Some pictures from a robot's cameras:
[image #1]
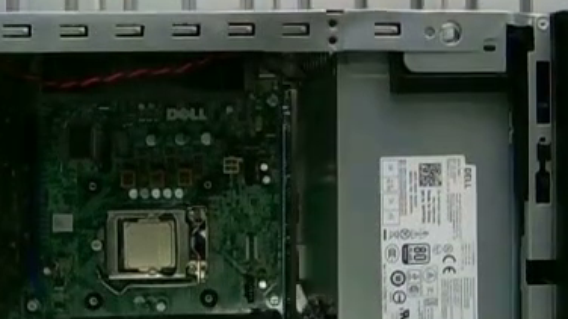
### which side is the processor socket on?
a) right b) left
b)

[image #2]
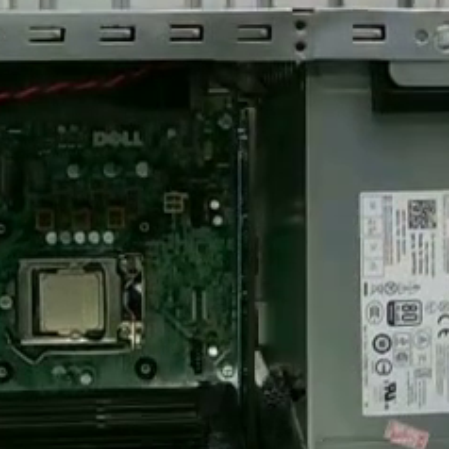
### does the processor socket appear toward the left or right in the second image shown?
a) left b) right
a)

